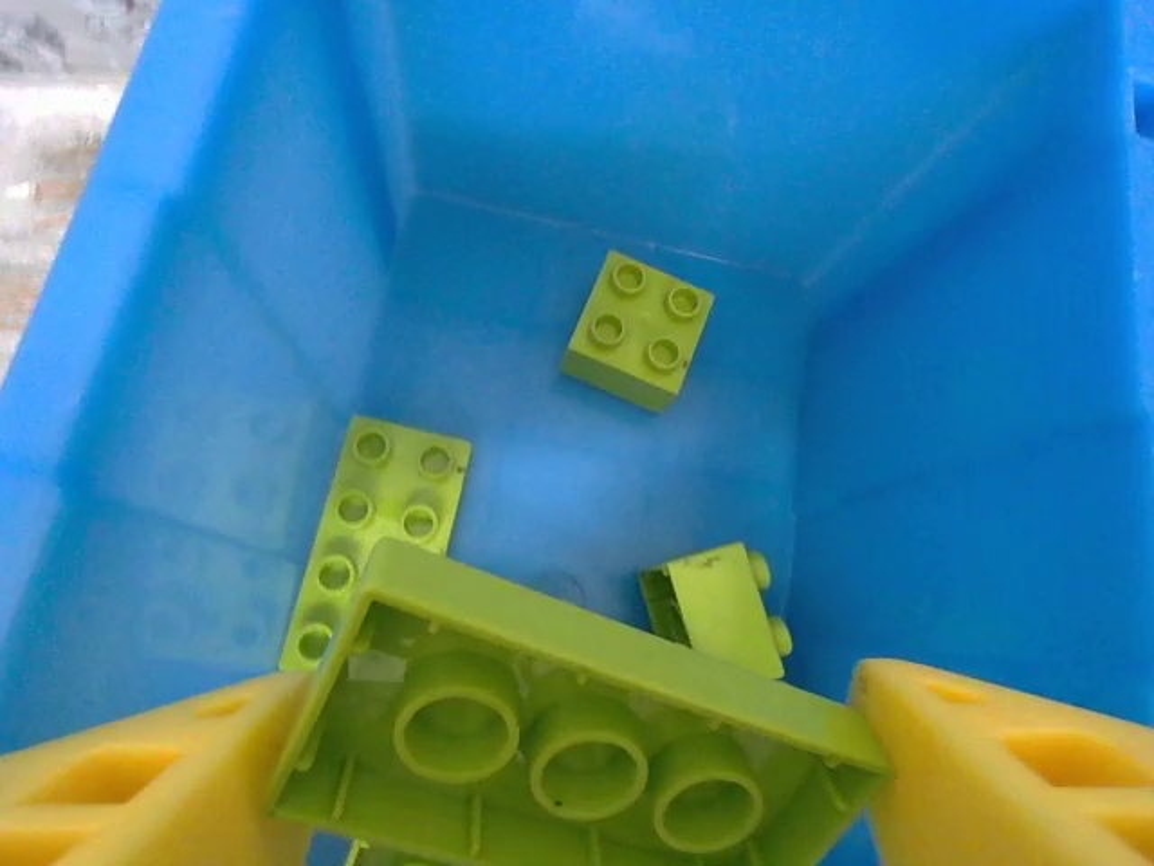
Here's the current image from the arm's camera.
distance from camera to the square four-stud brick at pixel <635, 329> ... 7 in.
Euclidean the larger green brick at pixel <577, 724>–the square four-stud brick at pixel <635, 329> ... 5 in.
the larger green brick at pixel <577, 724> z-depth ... 3 in.
